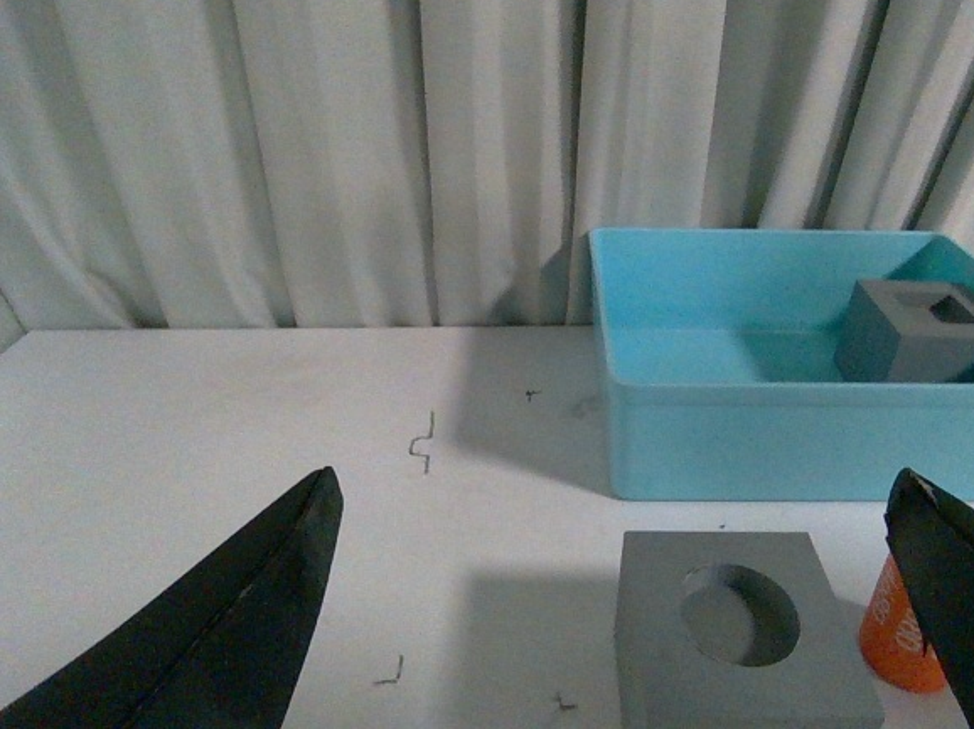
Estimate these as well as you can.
axial distance tip to the round-recess cube at (738, 628): 113 millimeters
the round-recess cube at (738, 628) left or right of hand: Right
